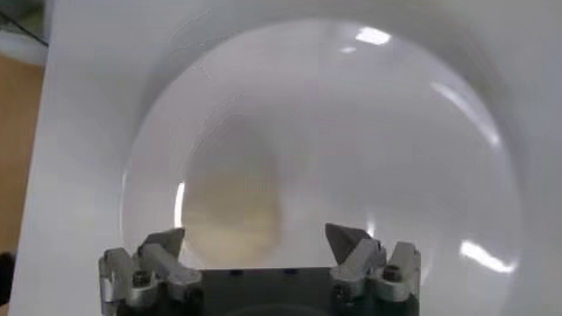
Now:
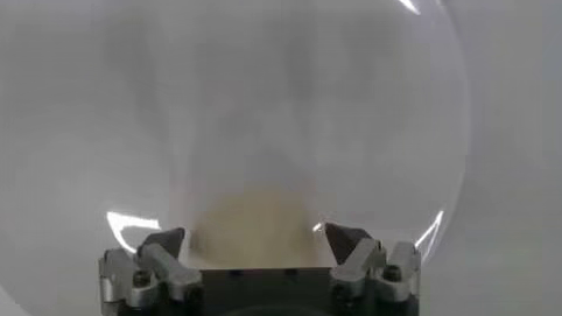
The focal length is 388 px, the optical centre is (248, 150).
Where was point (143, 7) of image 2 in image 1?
[277, 124]
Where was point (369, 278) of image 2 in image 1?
on the gripper
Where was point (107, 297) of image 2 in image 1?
on the gripper
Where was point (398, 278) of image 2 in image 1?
on the gripper
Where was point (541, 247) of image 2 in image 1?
out of view
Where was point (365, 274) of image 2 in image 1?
on the gripper
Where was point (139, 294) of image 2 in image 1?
on the gripper
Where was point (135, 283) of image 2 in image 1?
on the gripper
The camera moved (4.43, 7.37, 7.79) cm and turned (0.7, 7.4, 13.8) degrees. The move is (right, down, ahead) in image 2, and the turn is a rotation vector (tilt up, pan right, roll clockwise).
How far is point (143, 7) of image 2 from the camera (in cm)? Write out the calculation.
In image 1: (277, 124)
Lens distortion: small
With the camera's turn undone = (277, 124) rotated by (-0.7, -7.4, -13.8) degrees = (221, 129)
Shift in y = 129 - 7 = 122 px
Pixels from centre = 129 - 150 = -21 px
Depth = (focal length * move down - pixels from centre * move ahead) / shift = (388 * 7.37 - (-21) * 7.79) / 122 = (2859.56 - (-163.59)) / 122 = 3023.15 / 122 = 24.8 cm
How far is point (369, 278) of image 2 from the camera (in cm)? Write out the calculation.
In image 1: it moves with the camera, so can't triangulate
Depth ~ 16.6 cm
